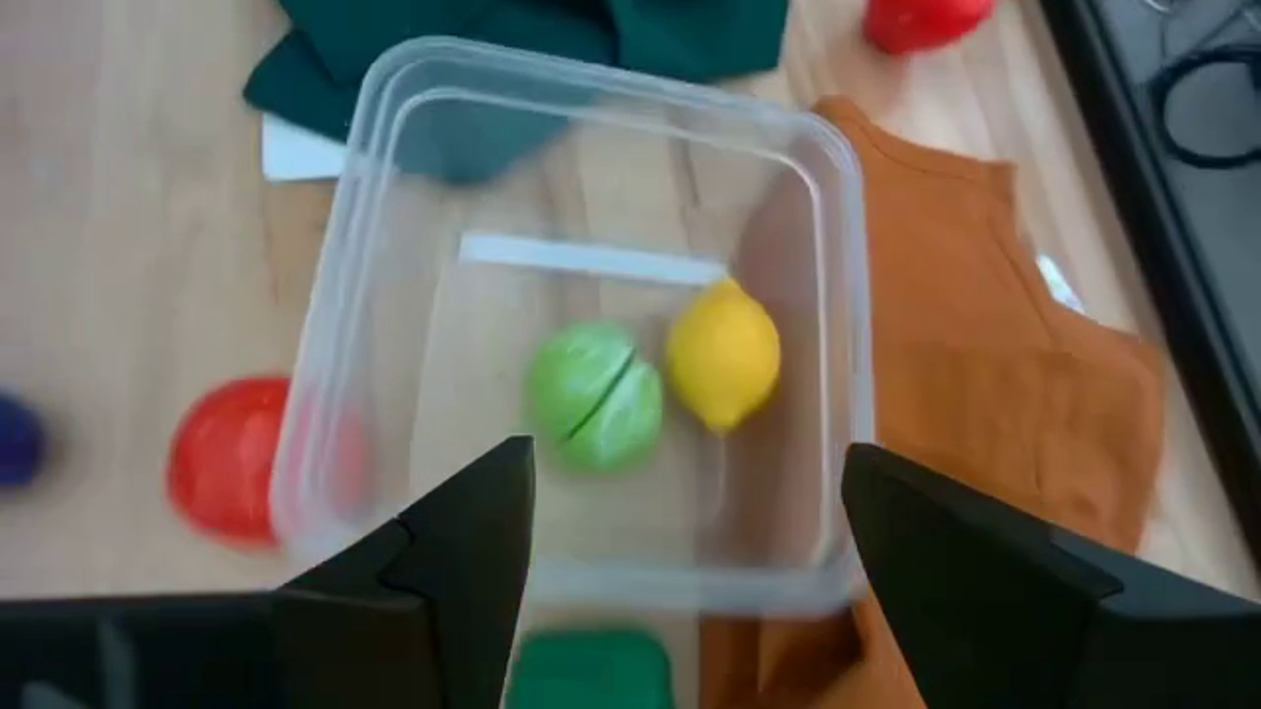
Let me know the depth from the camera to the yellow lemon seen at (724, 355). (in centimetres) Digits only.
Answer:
22.8
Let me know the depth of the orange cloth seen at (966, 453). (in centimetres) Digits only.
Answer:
26.5
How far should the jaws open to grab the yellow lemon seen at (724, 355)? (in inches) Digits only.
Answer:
1.7
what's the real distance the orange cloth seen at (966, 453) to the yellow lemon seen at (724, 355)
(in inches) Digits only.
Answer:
4.7
